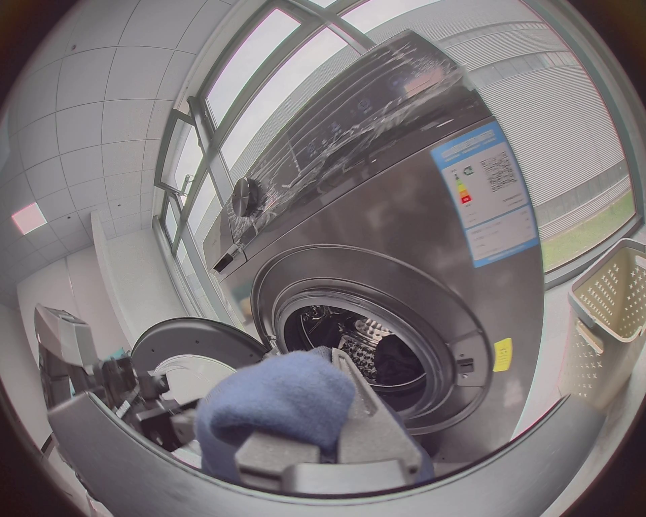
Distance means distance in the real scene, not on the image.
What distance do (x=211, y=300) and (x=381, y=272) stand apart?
3069 mm

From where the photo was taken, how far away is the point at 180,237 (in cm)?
269.4

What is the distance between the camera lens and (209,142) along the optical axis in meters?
1.408

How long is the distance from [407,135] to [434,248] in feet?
0.362

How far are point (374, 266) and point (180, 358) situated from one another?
18.91 inches

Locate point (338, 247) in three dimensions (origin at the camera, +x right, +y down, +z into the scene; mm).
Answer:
(18, -13, 215)

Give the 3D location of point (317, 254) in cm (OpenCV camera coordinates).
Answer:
(-0.9, -0.5, 23.9)

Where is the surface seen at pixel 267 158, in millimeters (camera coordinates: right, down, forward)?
(-82, -144, 227)

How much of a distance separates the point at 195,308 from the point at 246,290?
11.885 feet

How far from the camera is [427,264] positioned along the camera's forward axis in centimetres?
16.3

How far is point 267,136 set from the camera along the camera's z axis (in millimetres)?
1112

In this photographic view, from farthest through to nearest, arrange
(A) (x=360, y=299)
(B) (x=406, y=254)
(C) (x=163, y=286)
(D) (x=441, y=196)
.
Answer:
(C) (x=163, y=286), (A) (x=360, y=299), (B) (x=406, y=254), (D) (x=441, y=196)

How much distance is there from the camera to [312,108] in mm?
168

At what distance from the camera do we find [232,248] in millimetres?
338

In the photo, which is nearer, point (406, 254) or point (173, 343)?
point (406, 254)

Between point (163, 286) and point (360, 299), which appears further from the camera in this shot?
point (163, 286)

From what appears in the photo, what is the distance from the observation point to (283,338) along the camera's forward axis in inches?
14.27

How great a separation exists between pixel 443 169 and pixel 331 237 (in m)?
0.141

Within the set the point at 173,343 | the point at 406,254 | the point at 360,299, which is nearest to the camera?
the point at 406,254

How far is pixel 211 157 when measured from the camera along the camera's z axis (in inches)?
55.44

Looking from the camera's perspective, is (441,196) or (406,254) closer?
(441,196)

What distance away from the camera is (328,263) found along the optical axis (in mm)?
235

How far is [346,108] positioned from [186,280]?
4188 mm
